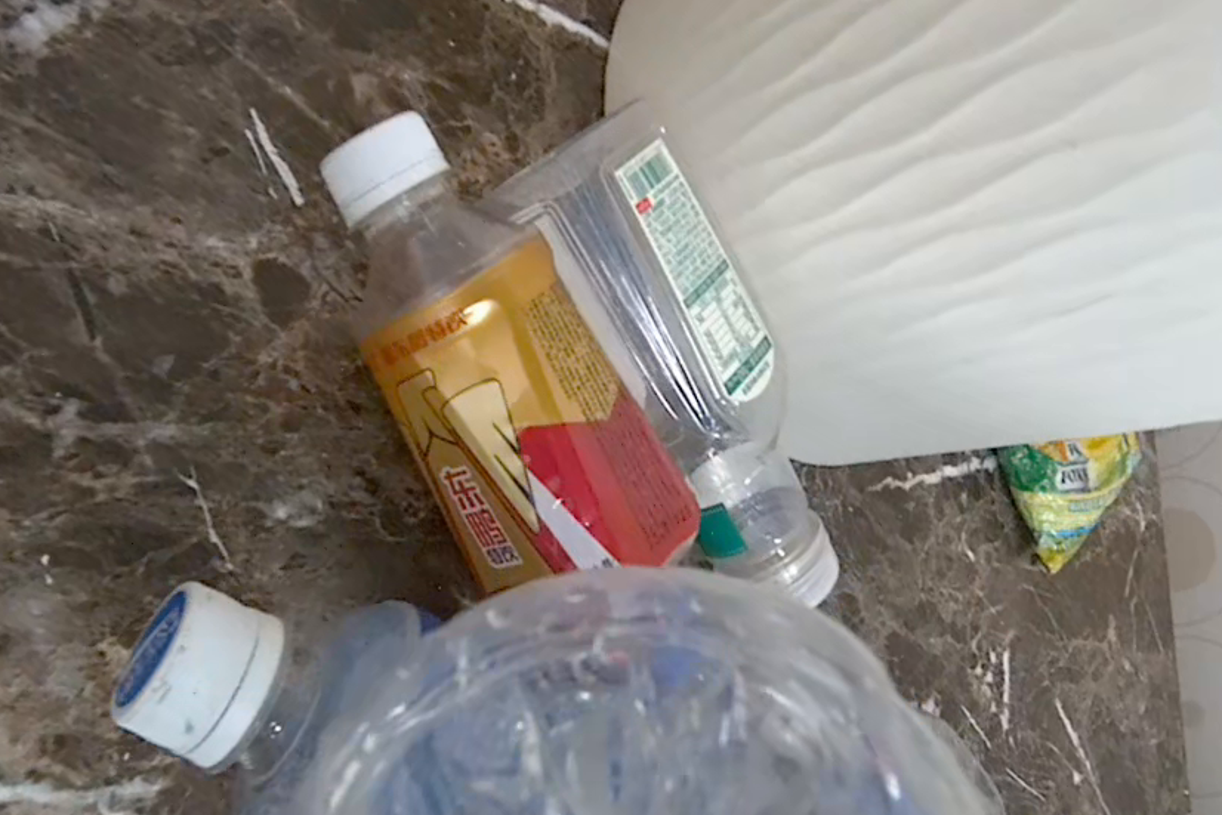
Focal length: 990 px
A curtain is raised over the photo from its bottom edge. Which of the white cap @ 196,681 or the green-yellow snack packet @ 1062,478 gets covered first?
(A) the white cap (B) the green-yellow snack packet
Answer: A
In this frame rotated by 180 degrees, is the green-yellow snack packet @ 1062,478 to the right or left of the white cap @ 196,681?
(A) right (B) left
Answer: B
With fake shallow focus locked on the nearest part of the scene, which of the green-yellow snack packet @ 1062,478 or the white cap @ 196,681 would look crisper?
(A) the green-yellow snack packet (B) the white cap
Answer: B
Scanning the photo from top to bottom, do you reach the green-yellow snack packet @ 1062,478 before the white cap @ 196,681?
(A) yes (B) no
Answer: A
